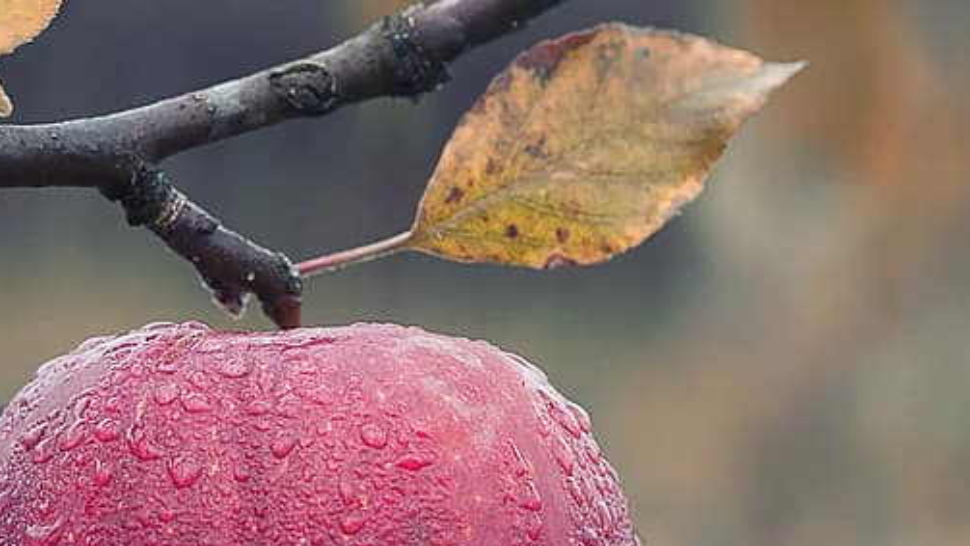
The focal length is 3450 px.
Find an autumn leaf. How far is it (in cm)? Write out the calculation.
Pixel: (581, 151)
Opposite edges: (303, 271), (801, 66)
Size in the image = sqrt((801 - 303)^2 + (271 - 66)^2) = 539 px
True size: about 6.2 cm
Depth = focal length * true size / size in the image = 3450 * 6.2 / 539 = 39.7 cm
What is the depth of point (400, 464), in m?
0.381
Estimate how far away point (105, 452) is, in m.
0.381
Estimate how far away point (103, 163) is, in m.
0.356
